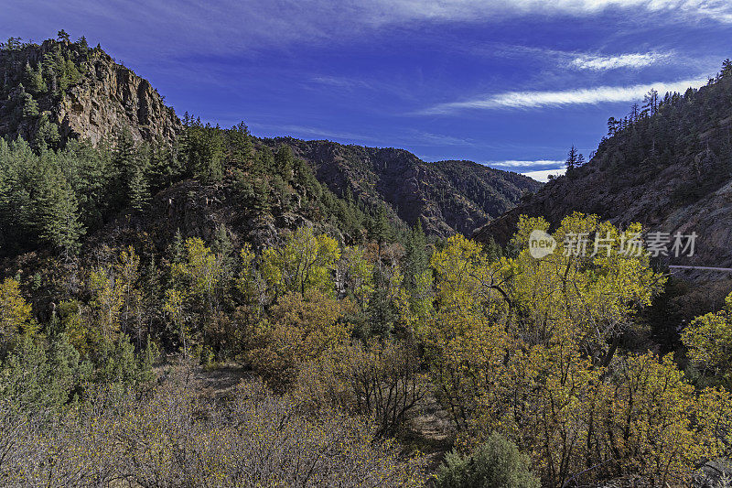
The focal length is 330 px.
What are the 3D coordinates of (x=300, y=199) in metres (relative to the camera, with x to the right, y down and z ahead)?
(-11.37, -7.79, 56.59)

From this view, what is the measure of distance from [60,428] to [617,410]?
78.8 feet

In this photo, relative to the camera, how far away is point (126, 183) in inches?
2008

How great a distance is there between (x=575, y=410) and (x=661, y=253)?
53.4 m

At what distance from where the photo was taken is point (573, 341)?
14438mm

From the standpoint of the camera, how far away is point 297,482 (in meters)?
10.8

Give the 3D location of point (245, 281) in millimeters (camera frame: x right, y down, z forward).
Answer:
(-14869, 4636, 40250)

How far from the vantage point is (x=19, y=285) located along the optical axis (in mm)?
39031

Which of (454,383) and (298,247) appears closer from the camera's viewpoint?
(454,383)

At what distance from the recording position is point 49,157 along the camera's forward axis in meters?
58.6

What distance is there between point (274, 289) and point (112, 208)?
107 feet

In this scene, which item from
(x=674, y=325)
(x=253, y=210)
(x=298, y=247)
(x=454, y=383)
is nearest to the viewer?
(x=454, y=383)

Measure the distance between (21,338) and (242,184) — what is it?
30.0m

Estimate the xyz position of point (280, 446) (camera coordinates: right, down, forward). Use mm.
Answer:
(-3080, 7280, 11727)

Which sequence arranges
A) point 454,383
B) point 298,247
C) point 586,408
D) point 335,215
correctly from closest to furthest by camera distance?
point 586,408 < point 454,383 < point 298,247 < point 335,215

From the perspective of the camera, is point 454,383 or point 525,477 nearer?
point 525,477

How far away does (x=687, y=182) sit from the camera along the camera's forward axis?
60.6m

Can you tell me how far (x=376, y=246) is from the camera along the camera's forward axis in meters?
62.8

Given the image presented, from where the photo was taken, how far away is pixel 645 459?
1134 centimetres

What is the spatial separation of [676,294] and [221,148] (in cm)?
6280

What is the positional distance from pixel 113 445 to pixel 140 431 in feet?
3.27

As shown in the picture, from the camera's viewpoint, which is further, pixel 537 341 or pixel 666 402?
pixel 537 341

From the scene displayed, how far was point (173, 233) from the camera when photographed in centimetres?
4753
